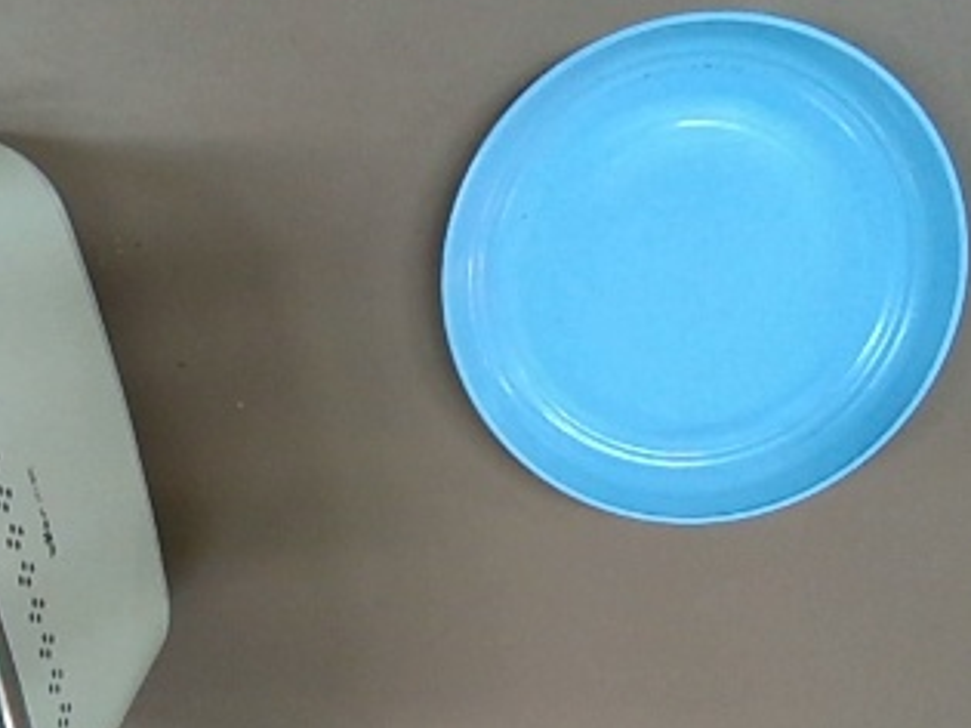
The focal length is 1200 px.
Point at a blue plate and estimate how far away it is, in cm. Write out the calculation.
Location: (707, 266)
Edges: (442, 269), (969, 269)
Apparent size = 969 − 442 = 527 px
Real size ≈ 20.0 cm
Distance from the camera = focal length × real size / apparent size = 1200 × 20.0 / 527 = 45.5 cm
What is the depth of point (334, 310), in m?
0.499
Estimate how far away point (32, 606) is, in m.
0.387
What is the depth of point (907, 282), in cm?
46.4
